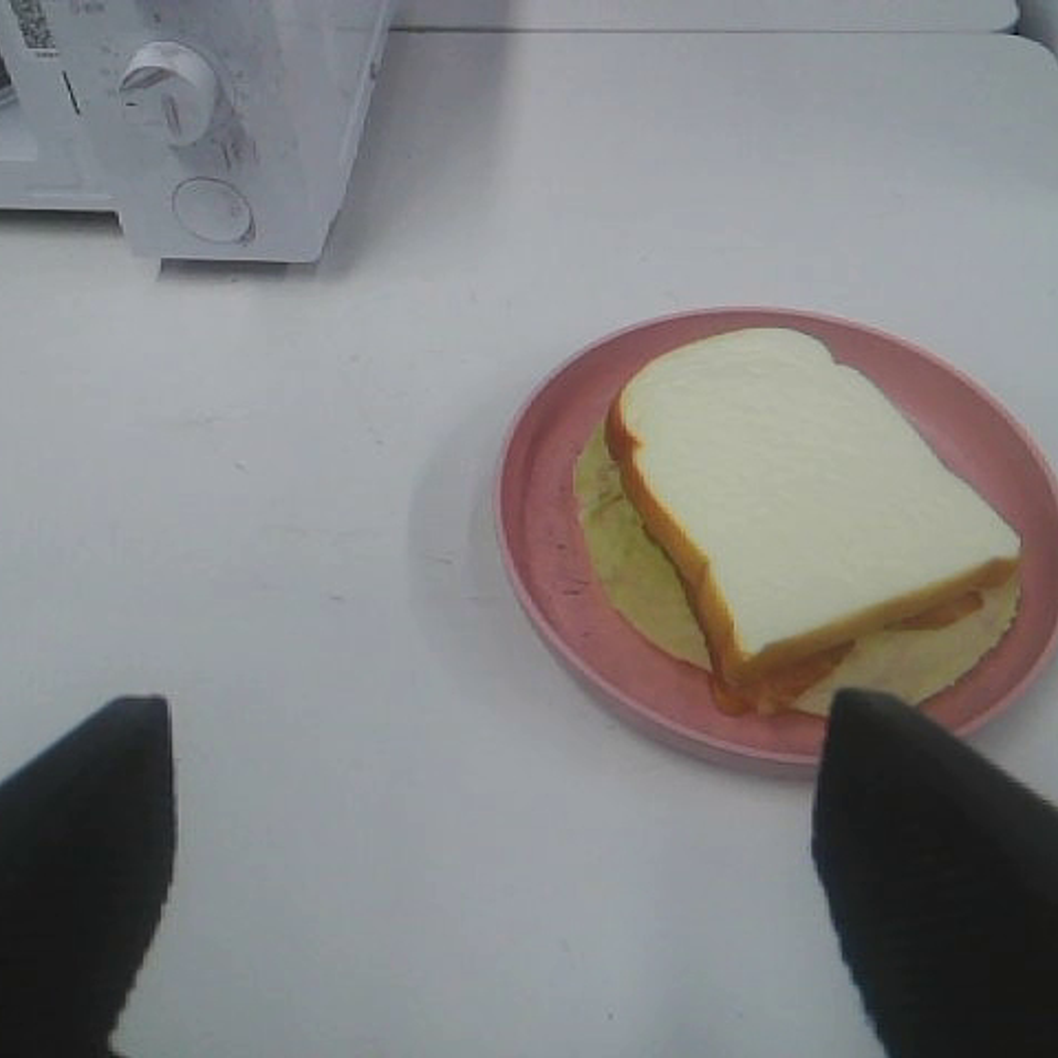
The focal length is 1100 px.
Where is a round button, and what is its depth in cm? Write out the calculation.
Position in the image: (210, 208)
Edges: (175, 210), (250, 210)
Apparent span = 250 - 175 = 75 px
Actual span ≈ 3.5 cm
Depth = focal length · actual span / apparent span = 1100 · 3.5 / 75 = 51.3 cm
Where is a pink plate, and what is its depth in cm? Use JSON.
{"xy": [651, 688], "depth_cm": 38.2}
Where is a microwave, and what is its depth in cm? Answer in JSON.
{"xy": [199, 120], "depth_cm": 45.0}
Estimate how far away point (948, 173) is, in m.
0.590
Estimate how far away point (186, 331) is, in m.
0.523
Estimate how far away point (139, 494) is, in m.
0.459
